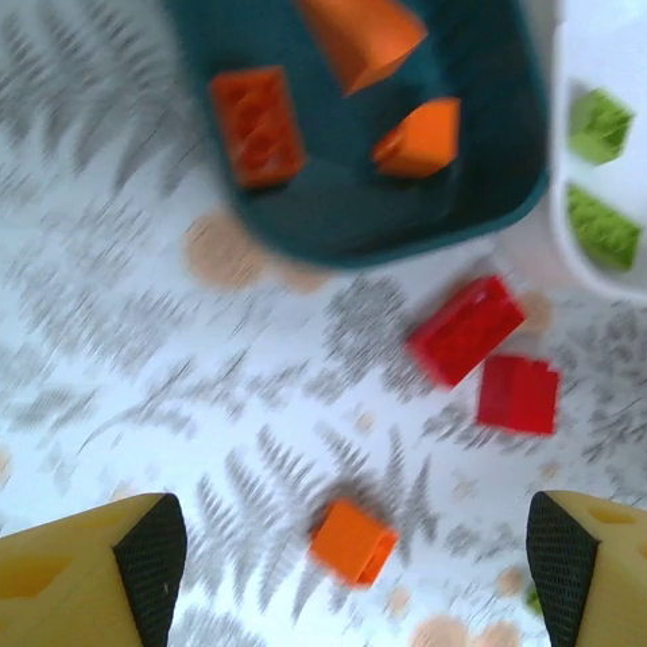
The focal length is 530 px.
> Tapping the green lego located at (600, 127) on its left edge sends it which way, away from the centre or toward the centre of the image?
away from the centre
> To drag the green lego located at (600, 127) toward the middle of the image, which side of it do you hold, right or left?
left
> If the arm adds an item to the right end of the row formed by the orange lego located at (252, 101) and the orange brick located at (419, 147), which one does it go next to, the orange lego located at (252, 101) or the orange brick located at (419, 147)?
the orange brick
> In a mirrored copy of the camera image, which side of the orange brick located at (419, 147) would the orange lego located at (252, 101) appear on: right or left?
right
